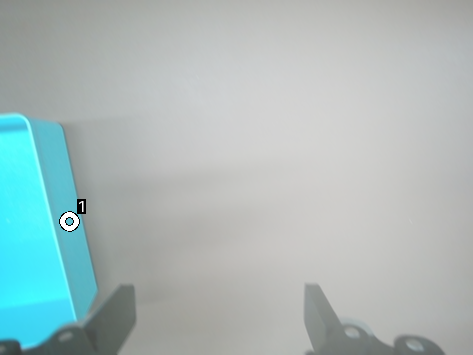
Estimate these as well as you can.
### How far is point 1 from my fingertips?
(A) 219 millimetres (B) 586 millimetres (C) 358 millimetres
C

